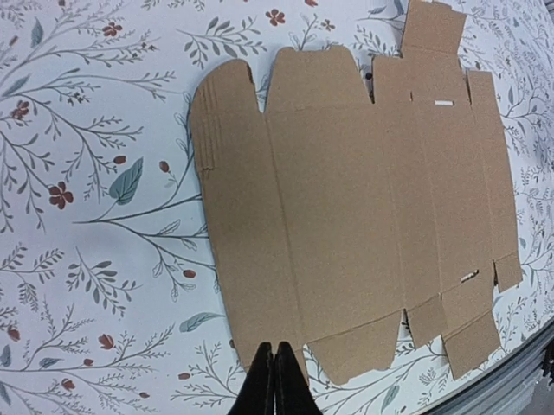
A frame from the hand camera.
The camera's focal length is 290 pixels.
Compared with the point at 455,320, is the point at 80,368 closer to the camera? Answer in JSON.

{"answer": true}

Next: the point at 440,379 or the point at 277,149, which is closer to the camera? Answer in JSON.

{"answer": "point at 277,149"}

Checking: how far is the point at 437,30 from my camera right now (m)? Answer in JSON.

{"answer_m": 0.231}

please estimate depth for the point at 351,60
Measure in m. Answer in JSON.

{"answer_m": 0.220}

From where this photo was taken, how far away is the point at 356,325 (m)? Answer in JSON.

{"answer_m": 0.213}

